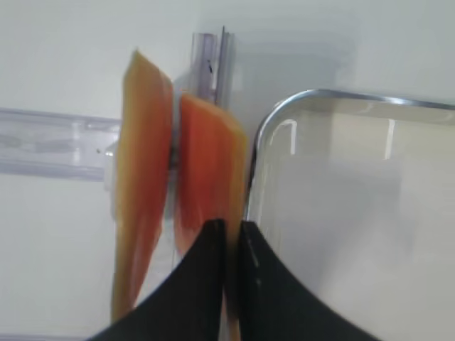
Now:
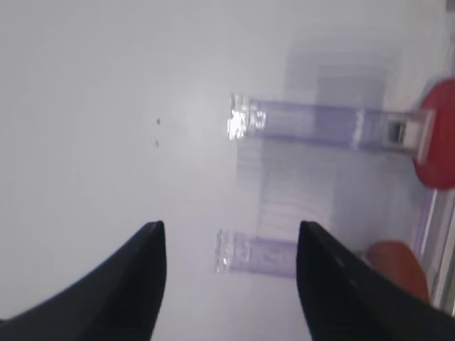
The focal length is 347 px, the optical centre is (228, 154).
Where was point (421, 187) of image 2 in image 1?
out of view
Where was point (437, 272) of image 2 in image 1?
out of view
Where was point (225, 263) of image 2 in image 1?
out of view
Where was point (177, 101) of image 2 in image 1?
out of view
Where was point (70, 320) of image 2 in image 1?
on the gripper
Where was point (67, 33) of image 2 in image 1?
out of view
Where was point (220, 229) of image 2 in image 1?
out of view
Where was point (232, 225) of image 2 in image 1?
out of view
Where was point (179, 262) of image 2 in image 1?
out of view
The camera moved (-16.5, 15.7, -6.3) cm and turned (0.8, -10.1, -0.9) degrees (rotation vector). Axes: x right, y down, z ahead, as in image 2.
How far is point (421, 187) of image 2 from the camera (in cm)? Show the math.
In image 1: out of view, so can't triangulate
Depth by eye ≈ 29.0 cm
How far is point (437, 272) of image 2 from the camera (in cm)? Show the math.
In image 1: out of view, so can't triangulate
Depth by eye ≈ 30.0 cm
